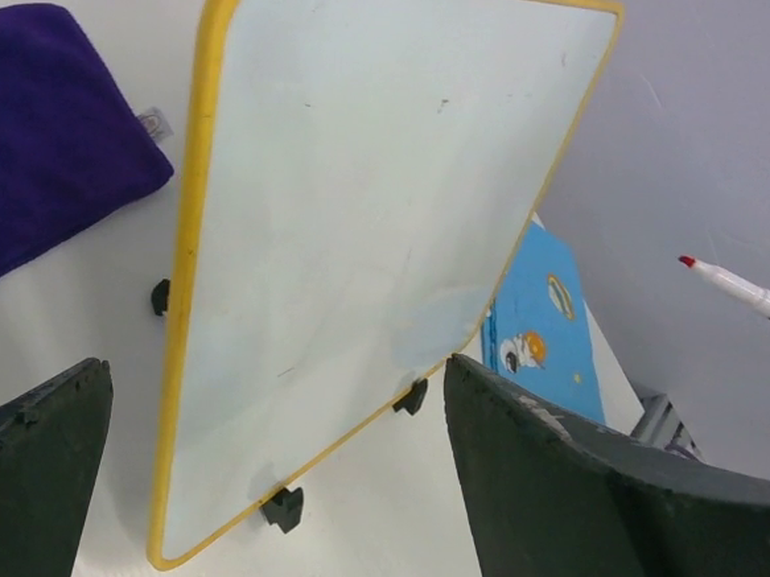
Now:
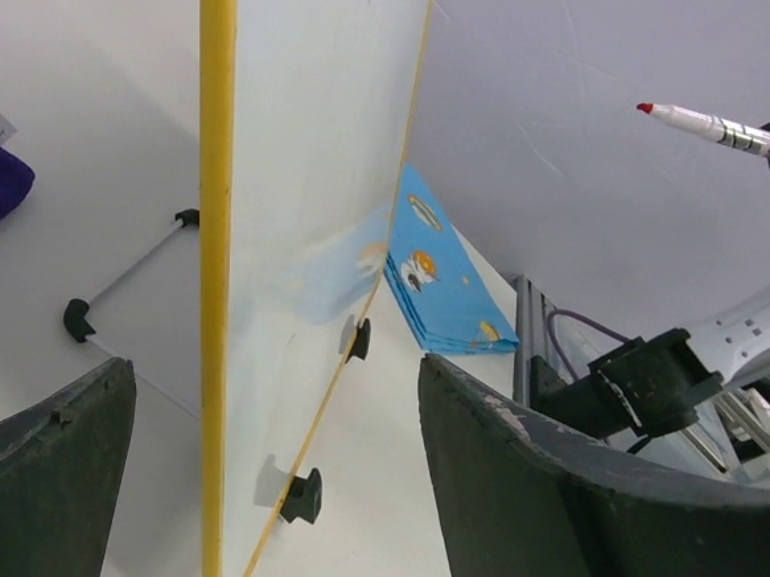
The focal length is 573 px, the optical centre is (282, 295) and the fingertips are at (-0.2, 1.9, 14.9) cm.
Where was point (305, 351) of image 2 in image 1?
[321, 377]
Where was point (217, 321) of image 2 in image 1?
[181, 320]
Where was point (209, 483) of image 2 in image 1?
[160, 454]
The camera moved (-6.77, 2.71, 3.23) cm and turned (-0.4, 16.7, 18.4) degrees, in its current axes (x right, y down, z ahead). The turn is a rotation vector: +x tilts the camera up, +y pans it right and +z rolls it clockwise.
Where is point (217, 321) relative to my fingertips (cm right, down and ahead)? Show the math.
Same point in image 1: (181, 320)
Lens distortion: small
With the camera's turn undone = (181, 320) rotated by (0.4, -16.7, -18.4) degrees = (12, 380)
Parallax in x = 12 - 217 = -205 px
Pixels from centre = 12 - 282 = -270 px
Depth = (focal length × move right - pixels from centre × move ahead) / parallax = (573 × (-6.77) - (-270) × 3.23) / (-205) = (-3879.21 - (-872.1)) / (-205) = -3007.11 / (-205) = 14.7 cm
Right of the camera = (x - centre x) × depth / focal length = (217 - 282) × 14.7 / 573 = -1.7 cm
Down from the camera = (y - centre y) × depth / focal length = (321 - 295) × 14.7 / 573 = 0.7 cm
Offset = (right, down, depth) - fingertips = (-1.7, 0.7, 14.7) - (-0.2, 1.9, 14.9) = (-1.5, -1.2, -0.2) cm
Between the fingers? maybe
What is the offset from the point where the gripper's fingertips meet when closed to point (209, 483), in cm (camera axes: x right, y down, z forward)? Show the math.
Same point in image 1: (160, 454)
Lens distortion: small
With the camera's turn undone = (160, 454) rotated by (0.4, -16.7, -18.4) degrees = (37, 527)
Parallax in x = 37 - 209 = -172 px
Pixels from centre = 37 - 282 = -245 px
Depth = (focal length × move right - pixels from centre × move ahead) / parallax = (573 × (-6.77) - (-245) × 3.23) / (-172) = (-3879.21 - (-791.35)) / (-172) = -3087.86 / (-172) = 18.0 cm
Right of the camera = (x - centre x) × depth / focal length = (209 - 282) × 18.0 / 573 = -2.3 cm
Down from the camera = (y - centre y) × depth / focal length = (483 - 295) × 18.0 / 573 = 5.9 cm
Offset = (right, down, depth) - fingertips = (-2.3, 5.9, 18.0) - (-0.2, 1.9, 14.9) = (-2.1, 4.0, 3.1) cm
Between the fingers? no
